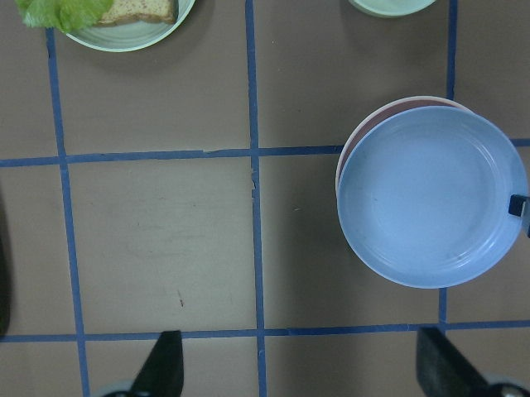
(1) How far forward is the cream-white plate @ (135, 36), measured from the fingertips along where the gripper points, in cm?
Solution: 31.4 cm.
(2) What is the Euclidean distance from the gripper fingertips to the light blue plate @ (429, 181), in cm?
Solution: 37.2 cm.
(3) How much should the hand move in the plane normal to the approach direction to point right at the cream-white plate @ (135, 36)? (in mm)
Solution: 169 mm to the left / 215 mm up.
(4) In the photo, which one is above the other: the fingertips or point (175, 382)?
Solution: The fingertips.
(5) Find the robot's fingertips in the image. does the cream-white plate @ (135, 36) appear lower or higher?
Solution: Higher.
